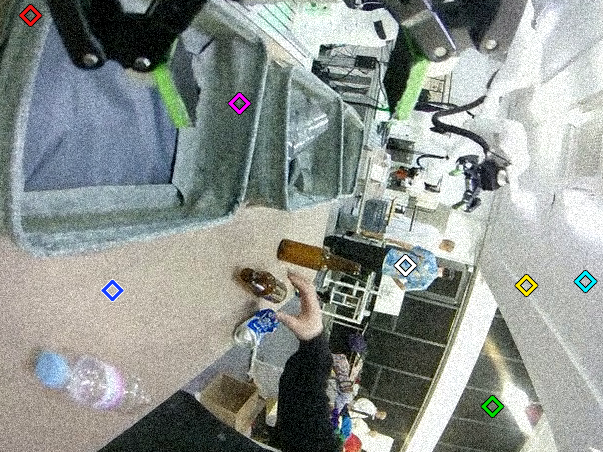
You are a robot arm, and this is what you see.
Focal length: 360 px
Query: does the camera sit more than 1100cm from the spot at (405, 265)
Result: no
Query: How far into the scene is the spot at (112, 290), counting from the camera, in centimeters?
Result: It's about 36cm away.
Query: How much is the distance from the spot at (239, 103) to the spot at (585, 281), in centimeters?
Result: ~292cm
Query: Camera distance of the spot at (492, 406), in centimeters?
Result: Its depth is about 514cm.
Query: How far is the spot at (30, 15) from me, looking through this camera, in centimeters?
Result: Somewhere near 15cm.
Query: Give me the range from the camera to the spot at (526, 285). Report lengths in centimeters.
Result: Approximately 341cm.
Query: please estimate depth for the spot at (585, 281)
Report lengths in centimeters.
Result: Maybe 215cm.
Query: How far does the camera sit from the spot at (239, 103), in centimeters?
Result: Maybe 41cm.
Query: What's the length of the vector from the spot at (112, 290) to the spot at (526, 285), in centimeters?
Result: I get 412cm.
